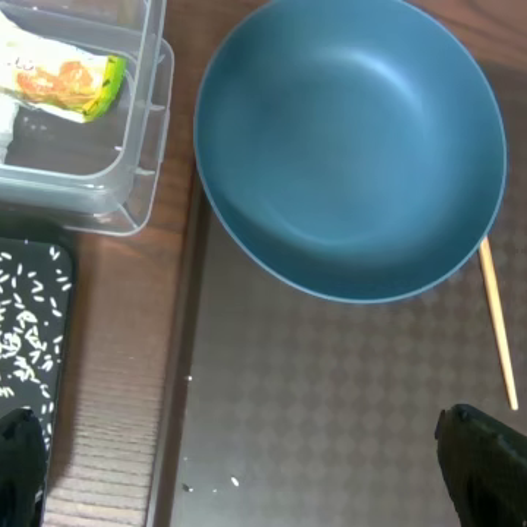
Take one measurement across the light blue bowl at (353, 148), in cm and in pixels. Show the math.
Actual size ≈ 19.8 cm
Edge pixels: (196, 151), (505, 151)
Size in pixels = 505 − 196 = 309 px
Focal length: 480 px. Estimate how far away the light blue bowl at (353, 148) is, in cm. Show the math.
Depth = focal length × actual size / size in pixels = 480 × 19.8 / 309 = 30.8 cm
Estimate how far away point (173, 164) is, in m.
0.32
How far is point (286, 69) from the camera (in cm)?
32.9
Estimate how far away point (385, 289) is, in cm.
29.2
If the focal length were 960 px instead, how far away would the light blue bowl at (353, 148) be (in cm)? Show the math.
Depth = focal length × actual size / size in pixels = 960 × 19.8 / 309 = 61.5 cm
